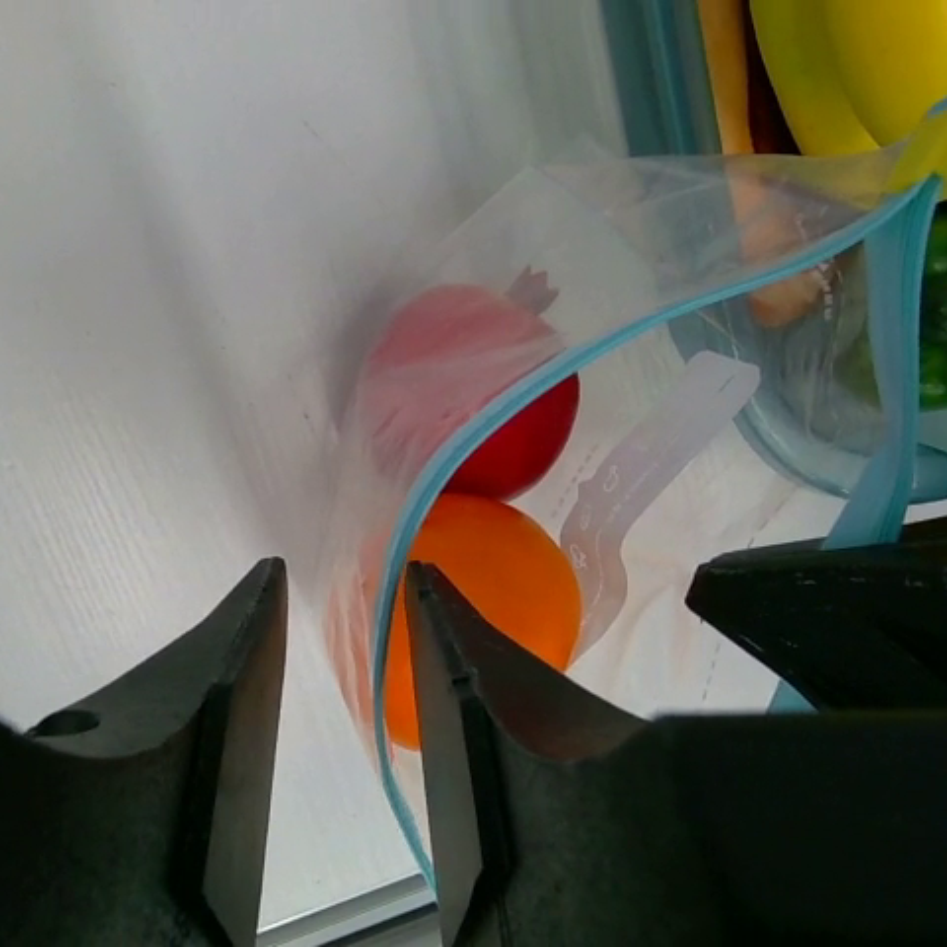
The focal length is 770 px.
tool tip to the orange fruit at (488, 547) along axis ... 0.040 meters
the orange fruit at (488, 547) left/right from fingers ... right by 0.036 meters
